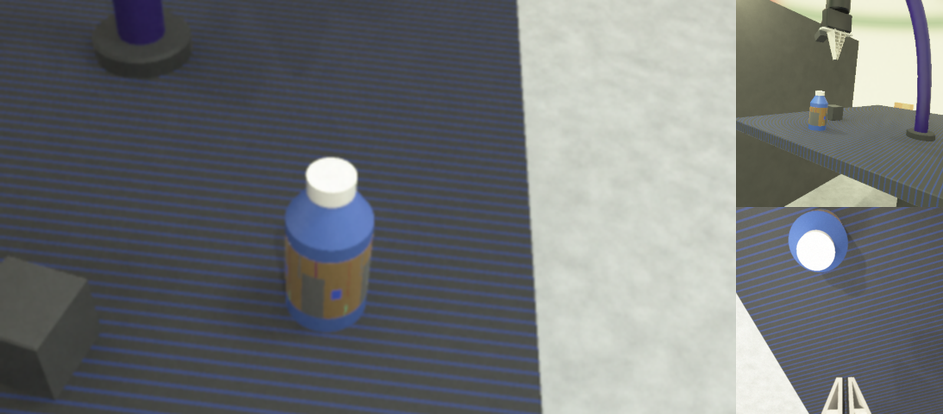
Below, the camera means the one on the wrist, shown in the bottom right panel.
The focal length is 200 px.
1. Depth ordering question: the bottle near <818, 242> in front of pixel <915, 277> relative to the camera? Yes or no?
Yes
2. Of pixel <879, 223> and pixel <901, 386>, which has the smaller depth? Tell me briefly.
In the comparison between pixel <879, 223> and pixel <901, 386>, the closer to the camera is pixel <879, 223>.
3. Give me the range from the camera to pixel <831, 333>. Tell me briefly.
From where the picture was taken, pixel <831, 333> is about 34.4 cm away.
